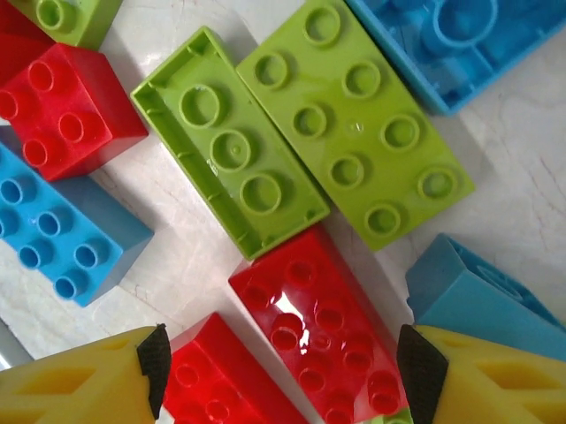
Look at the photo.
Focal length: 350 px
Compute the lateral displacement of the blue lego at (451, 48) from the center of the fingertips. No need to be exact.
4 centimeters to the right
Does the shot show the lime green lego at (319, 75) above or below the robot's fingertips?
above
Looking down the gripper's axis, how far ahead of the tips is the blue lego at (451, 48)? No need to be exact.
2 centimeters
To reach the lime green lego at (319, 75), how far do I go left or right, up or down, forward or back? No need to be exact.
1 centimeter to the right, then 7 centimeters up, then 3 centimeters forward
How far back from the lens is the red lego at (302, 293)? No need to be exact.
10 centimeters
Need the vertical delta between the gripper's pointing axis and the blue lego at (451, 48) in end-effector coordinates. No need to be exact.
7 centimeters up
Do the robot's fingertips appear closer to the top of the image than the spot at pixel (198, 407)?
yes
